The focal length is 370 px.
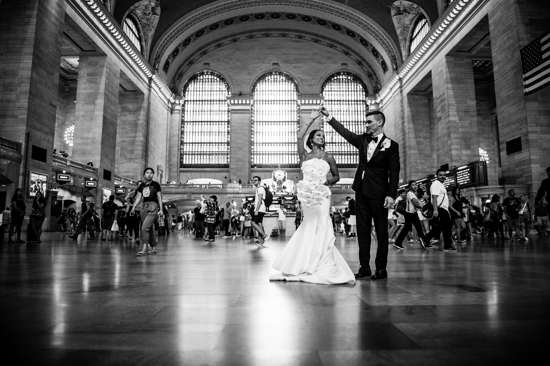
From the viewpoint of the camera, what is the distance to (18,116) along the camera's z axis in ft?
46.5

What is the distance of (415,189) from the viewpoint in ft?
27.2

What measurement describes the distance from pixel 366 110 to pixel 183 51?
1781 centimetres

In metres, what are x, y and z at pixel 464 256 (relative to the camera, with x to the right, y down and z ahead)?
(2.93, 1.14, 5.67)

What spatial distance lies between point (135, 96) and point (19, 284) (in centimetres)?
2590

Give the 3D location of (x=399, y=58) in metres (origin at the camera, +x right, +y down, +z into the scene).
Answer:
(9.09, -9.11, 26.75)

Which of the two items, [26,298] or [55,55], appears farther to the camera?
[55,55]

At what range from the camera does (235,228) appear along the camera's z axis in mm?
16641

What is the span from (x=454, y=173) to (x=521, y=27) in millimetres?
7054

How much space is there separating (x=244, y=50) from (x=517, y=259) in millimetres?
32807

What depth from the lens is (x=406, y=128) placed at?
26.3 metres

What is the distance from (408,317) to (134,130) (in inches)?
1073

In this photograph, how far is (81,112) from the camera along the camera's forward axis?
20.4 m

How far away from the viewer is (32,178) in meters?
14.2

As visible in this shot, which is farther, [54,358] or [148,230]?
[148,230]

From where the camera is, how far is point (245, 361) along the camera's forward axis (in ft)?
4.45

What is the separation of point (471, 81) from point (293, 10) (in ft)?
52.3

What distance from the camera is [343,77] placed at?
35219 mm

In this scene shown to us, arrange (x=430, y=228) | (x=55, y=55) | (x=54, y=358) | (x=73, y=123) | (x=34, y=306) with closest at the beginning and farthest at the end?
(x=54, y=358), (x=34, y=306), (x=430, y=228), (x=55, y=55), (x=73, y=123)

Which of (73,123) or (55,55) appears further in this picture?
(73,123)

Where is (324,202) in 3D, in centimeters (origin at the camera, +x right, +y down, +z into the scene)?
(51, 20, 382)

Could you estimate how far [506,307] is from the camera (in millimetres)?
2205

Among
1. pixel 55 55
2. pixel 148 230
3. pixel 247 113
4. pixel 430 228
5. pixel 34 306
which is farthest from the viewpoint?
pixel 247 113
